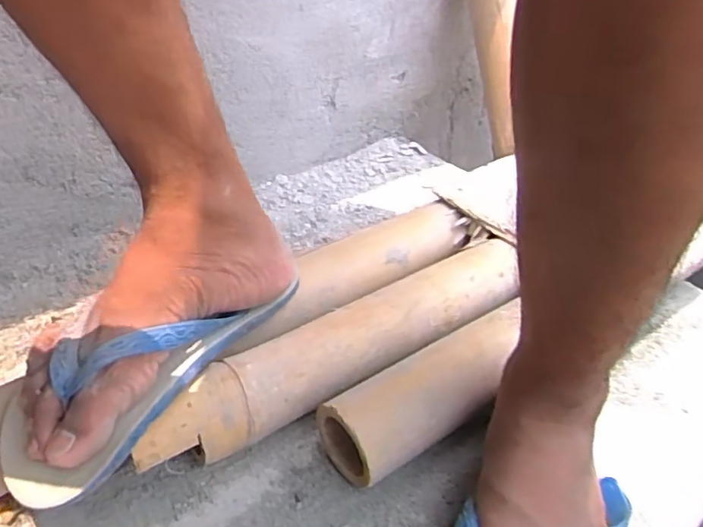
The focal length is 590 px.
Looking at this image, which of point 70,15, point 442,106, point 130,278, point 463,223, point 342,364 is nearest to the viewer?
point 70,15

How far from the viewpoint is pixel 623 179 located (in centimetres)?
20.9

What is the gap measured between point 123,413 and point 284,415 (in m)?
0.109

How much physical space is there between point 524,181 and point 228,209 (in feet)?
0.686

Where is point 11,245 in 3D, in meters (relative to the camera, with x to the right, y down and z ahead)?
(-0.333, -0.018, 0.579)

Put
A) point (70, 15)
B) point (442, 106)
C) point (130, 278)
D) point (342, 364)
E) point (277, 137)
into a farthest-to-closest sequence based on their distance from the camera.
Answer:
point (442, 106) > point (277, 137) > point (342, 364) > point (130, 278) > point (70, 15)

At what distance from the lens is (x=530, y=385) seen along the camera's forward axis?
0.335 metres

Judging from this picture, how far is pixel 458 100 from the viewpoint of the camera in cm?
90.6

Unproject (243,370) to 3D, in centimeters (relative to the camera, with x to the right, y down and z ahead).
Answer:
(-7.6, 7.5, 41.6)

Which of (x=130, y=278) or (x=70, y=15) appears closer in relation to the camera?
(x=70, y=15)

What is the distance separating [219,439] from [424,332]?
0.592ft

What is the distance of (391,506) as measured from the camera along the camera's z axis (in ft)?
1.308

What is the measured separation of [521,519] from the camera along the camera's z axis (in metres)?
0.330

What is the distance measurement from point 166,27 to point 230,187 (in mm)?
108

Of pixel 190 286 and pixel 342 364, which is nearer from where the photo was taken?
pixel 190 286

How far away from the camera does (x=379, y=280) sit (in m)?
0.539

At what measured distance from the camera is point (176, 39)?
0.344 meters

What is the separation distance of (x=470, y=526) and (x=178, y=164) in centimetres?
28.2

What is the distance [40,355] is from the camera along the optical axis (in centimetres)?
38.8

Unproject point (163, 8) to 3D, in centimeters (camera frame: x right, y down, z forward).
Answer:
(-10.6, -14.3, 33.2)

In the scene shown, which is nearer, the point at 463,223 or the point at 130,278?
the point at 130,278

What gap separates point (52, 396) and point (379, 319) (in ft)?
0.759

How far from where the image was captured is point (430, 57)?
0.828 metres
